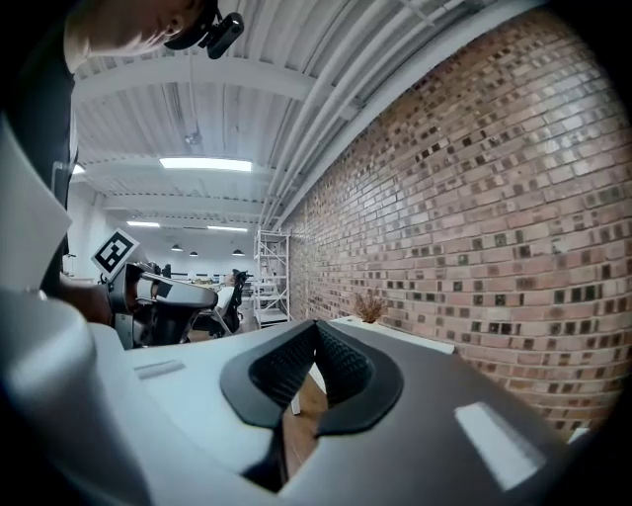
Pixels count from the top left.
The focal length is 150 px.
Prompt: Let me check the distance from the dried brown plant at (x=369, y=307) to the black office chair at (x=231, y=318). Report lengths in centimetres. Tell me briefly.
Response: The distance is about 173.8 cm.

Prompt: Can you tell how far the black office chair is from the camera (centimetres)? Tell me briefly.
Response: Depth: 165.3 cm.

